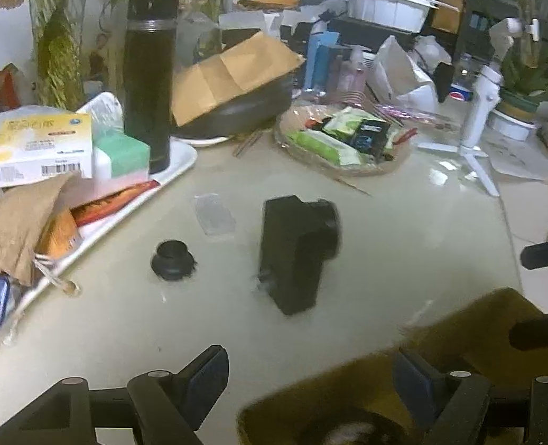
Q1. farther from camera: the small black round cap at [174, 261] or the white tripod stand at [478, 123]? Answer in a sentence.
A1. That's the white tripod stand.

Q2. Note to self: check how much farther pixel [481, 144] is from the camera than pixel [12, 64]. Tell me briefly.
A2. 27.0 inches farther.

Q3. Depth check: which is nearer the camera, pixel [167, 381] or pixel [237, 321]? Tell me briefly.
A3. Going with pixel [167, 381].

